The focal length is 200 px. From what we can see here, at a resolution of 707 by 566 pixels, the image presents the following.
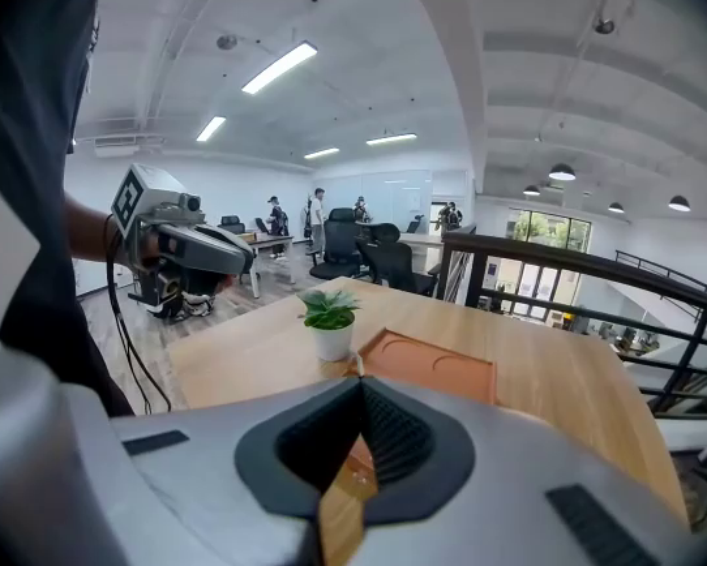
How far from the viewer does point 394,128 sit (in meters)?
4.264

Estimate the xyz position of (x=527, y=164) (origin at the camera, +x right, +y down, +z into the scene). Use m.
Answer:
(5.138, -3.475, 4.075)

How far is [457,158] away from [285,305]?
5.742 meters

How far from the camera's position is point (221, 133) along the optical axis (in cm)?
372.4

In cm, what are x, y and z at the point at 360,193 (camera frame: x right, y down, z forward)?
(20.3, -264.9, 551.0)

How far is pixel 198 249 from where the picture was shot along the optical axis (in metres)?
0.168

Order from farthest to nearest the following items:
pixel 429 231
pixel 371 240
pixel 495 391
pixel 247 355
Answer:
pixel 429 231
pixel 371 240
pixel 247 355
pixel 495 391

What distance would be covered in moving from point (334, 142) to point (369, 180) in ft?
5.225

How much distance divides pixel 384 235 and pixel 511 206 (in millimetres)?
6312

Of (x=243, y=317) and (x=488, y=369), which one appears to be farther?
(x=243, y=317)

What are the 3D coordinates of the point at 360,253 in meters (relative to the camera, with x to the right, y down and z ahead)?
(0.062, -0.254, 1.689)

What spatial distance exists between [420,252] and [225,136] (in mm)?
6041

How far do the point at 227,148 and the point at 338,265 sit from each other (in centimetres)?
461.3

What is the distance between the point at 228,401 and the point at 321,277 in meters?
1.975

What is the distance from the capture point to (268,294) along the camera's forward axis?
281.5cm

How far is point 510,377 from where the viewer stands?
14.32 inches

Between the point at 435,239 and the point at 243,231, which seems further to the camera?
the point at 243,231

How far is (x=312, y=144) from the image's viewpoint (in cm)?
527.4

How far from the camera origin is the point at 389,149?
4.973 metres

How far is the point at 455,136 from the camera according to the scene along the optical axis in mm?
3971

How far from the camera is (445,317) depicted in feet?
2.112

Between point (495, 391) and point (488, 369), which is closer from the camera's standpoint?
point (495, 391)

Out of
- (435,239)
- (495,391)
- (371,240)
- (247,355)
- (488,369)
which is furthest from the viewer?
(435,239)
